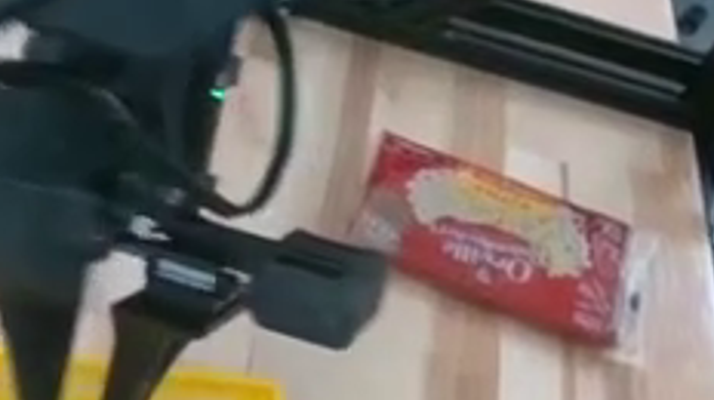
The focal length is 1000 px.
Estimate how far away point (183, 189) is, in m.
0.308
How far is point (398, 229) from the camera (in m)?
0.569
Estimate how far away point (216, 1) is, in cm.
23.3
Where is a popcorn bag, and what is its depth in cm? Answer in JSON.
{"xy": [500, 241], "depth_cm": 58.2}
